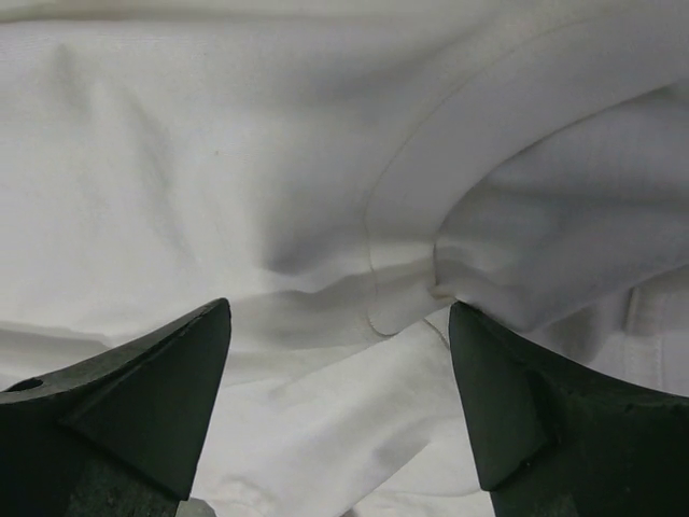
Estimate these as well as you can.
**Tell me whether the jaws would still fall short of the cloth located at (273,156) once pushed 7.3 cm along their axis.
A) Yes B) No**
B

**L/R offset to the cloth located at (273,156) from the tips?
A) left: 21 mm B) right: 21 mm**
A

